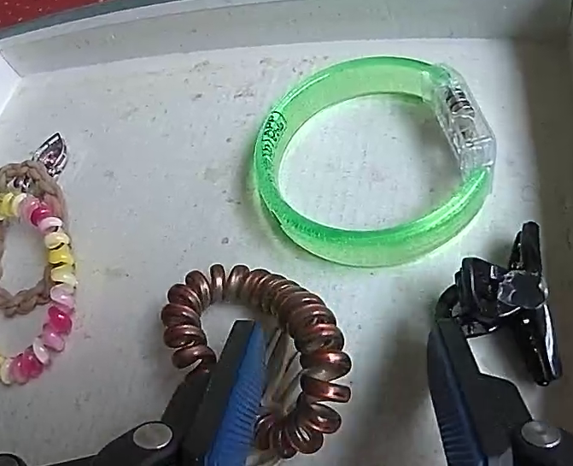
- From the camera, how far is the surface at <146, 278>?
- 6.7 in
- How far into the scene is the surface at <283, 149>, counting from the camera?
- 7.0 in
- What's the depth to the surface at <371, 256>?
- 5.7 in
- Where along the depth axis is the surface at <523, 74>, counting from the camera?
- 6.7 in
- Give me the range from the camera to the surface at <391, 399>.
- 5.1 in
